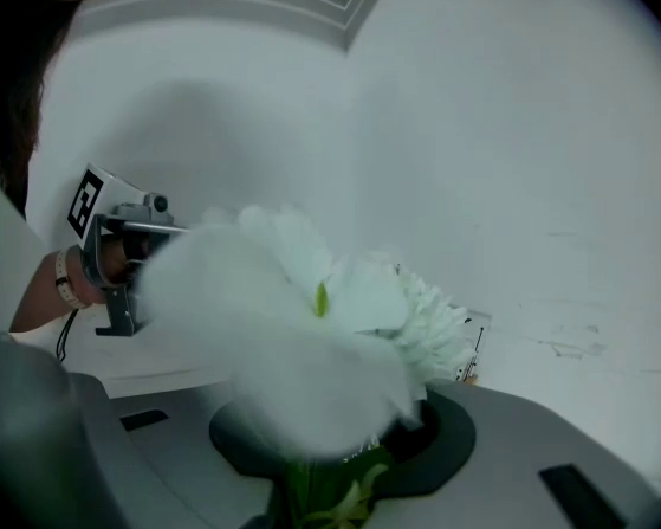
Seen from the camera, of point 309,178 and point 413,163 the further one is point 309,178.
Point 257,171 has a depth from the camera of 29.7 cm.
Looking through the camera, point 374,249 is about 33.3 cm away.
